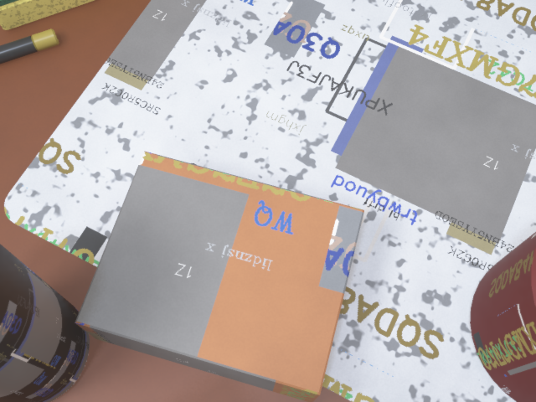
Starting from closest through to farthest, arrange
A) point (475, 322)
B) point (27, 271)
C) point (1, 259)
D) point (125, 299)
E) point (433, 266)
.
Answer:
1. point (1, 259)
2. point (27, 271)
3. point (125, 299)
4. point (475, 322)
5. point (433, 266)

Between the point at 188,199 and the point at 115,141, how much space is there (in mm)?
80

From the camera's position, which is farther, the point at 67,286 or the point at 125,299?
the point at 67,286

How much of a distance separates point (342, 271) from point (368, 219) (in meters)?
0.061

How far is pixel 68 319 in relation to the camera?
0.265 meters

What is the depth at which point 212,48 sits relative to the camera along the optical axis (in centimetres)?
36.7

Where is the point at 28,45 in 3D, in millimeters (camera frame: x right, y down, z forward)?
(-136, -88, 355)

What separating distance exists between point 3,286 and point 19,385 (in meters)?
0.064

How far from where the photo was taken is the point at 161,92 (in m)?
0.355

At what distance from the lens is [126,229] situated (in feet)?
0.919

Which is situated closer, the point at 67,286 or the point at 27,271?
the point at 27,271

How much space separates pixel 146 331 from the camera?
0.263m

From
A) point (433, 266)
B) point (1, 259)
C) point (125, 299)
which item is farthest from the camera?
point (433, 266)

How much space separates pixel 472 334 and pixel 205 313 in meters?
0.129

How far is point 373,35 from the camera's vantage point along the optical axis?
373 mm

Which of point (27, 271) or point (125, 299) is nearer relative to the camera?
point (27, 271)

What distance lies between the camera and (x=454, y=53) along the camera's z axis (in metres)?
0.369

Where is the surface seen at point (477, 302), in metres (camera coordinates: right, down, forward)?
(0.099, 0.048, 0.296)

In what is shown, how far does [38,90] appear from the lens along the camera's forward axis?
354 millimetres

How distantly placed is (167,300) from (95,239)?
2.86 inches

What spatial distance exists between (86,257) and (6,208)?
52 mm

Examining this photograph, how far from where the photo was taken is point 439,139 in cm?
34.7

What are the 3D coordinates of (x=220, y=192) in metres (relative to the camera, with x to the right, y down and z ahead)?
(-0.022, -0.004, 0.288)
